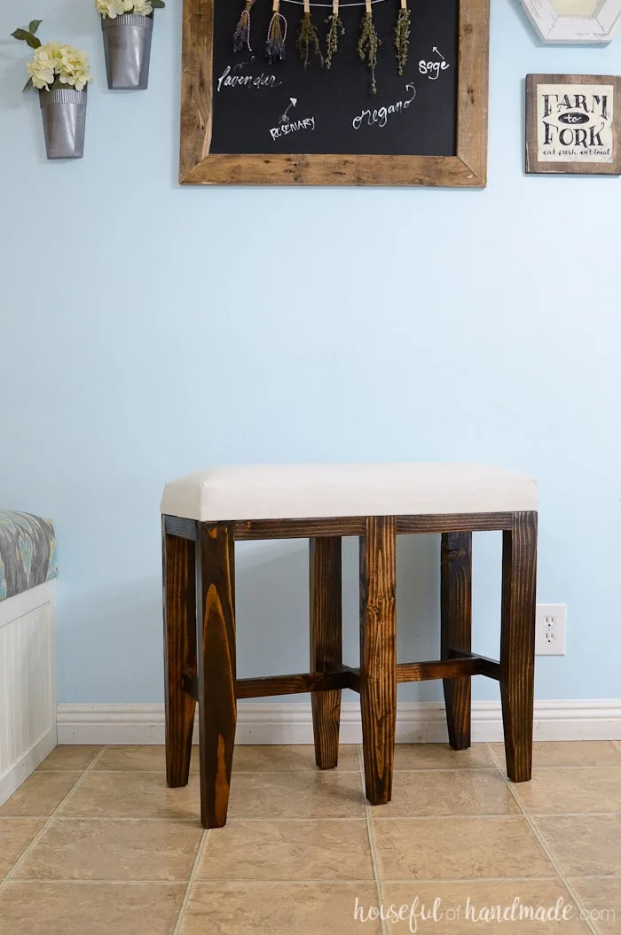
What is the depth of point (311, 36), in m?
1.96
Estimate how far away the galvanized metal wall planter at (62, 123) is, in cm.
194.3
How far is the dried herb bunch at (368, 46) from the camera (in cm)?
196.2
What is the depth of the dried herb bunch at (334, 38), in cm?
196.3
